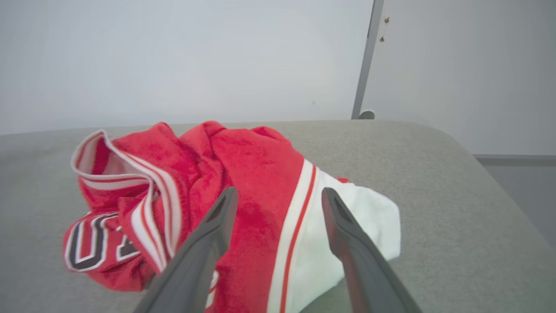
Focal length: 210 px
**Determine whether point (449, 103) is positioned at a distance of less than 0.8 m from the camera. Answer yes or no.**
Yes

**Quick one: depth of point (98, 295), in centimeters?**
It's 18.0 cm away.

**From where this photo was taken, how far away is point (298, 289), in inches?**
About 5.6 in from the camera.

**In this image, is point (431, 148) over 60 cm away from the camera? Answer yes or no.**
No

